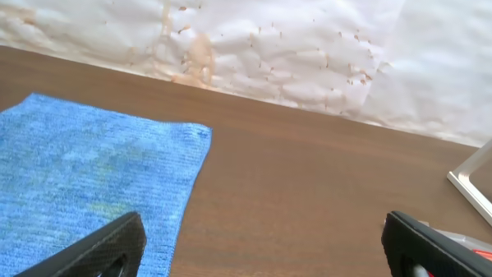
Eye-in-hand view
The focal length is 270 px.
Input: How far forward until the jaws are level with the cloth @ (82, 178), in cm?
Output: 16.6 cm along the approach axis.
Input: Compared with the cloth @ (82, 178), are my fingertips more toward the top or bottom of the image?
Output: The fingertips are closer to the bottom edge than the cloth @ (82, 178).
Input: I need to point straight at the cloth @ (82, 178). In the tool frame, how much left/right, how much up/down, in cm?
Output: It's 21.5 cm left and 11.4 cm down.
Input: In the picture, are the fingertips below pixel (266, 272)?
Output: No.
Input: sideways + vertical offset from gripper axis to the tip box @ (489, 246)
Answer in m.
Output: Go 0.305 m right and 0.230 m down.
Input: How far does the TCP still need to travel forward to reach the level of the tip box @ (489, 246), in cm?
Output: 20.3 cm from the fingertips.
